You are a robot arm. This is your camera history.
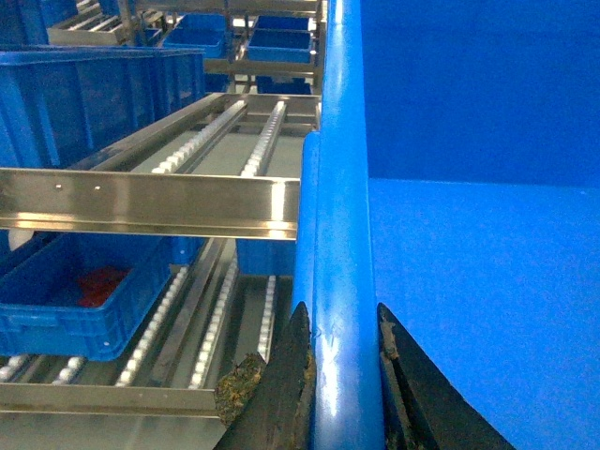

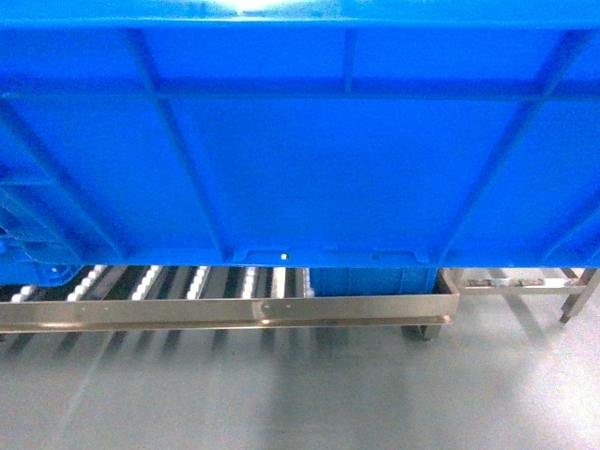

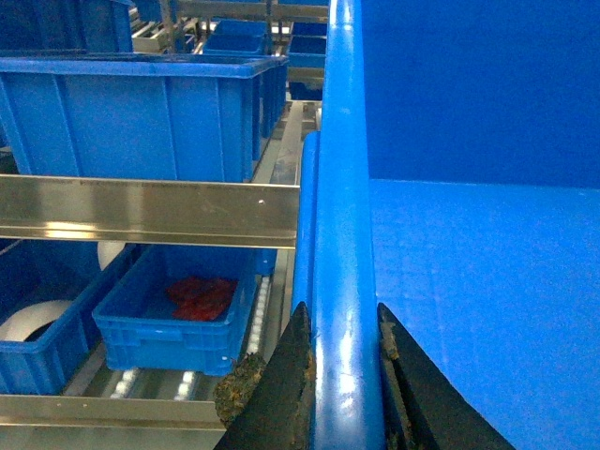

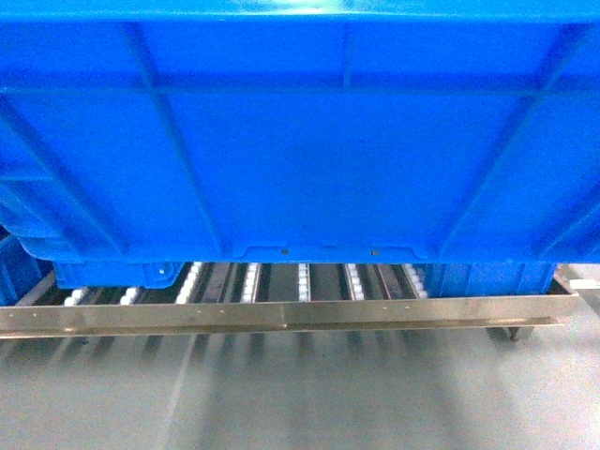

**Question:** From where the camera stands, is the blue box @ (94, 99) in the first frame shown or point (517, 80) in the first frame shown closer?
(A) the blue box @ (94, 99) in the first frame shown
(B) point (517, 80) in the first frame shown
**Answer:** B

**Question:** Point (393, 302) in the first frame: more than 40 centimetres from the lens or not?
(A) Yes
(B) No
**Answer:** B

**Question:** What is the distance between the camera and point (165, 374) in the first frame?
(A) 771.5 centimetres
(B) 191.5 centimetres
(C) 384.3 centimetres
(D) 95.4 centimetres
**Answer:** D

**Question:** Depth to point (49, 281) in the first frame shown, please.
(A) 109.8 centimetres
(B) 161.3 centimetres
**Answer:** A

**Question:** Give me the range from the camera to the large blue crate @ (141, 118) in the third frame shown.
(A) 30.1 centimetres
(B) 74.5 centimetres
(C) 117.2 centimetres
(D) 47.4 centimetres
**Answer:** D

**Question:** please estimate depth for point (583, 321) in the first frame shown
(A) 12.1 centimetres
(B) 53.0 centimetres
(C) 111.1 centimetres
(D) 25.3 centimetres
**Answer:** D

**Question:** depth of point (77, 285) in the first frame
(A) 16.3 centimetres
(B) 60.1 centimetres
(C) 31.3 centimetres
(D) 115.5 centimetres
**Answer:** D

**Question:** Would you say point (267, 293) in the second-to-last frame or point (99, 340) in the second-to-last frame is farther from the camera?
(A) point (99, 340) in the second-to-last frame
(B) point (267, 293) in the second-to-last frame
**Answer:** B

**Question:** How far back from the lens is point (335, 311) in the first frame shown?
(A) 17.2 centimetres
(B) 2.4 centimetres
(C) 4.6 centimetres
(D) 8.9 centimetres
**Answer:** D

